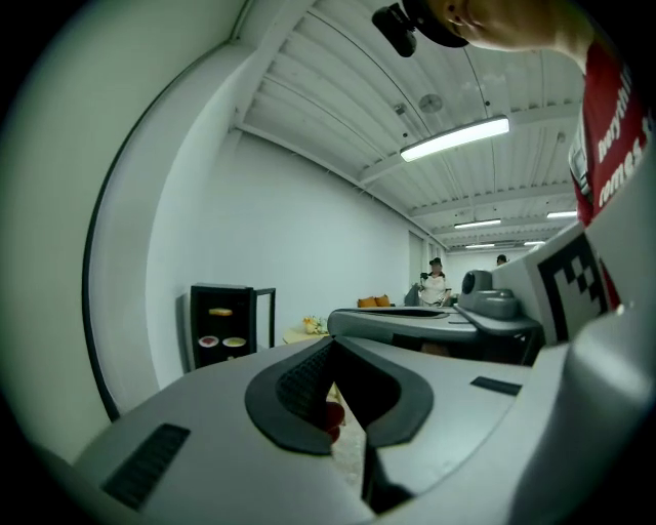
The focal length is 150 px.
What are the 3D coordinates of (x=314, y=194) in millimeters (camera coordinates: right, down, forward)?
(-231, -915, 2013)

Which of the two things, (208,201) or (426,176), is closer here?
(208,201)

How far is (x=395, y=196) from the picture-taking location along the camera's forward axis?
296.9 cm

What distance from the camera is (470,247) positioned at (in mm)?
3857

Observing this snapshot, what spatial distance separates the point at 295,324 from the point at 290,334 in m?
0.71

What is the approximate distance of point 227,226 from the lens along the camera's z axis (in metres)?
1.35

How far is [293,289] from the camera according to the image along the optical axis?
175.8 cm

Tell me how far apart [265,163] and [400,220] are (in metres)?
3.02

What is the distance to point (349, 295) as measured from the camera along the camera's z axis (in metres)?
2.28

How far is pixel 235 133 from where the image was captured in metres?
1.33

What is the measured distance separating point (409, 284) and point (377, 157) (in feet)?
9.43

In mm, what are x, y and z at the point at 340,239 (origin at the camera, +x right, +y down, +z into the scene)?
(144, -318, 2249)

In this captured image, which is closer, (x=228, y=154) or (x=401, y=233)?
(x=228, y=154)

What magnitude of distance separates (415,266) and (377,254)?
175.7 centimetres

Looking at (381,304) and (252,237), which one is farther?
(381,304)

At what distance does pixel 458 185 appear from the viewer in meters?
2.12

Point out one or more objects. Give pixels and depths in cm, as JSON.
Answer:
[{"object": "fridge", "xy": [220, 327], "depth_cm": 87.2}]

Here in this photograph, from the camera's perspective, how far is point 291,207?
1.80 m
